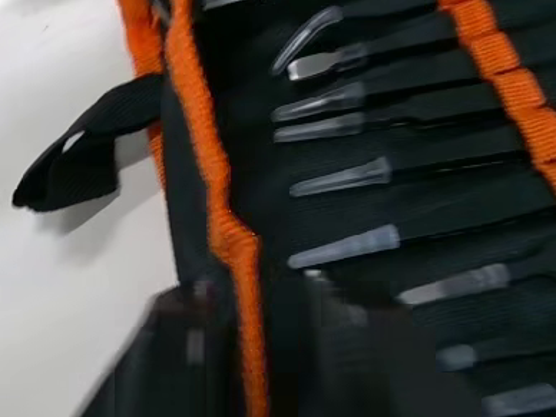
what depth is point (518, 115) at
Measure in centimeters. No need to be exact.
15 centimeters
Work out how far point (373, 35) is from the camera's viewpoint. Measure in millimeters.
166 millimeters
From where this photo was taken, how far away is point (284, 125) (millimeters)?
160 millimeters
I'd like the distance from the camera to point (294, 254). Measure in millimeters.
146 millimeters
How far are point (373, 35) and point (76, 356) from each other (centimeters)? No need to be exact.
12 centimeters
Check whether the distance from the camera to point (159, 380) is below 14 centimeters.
yes
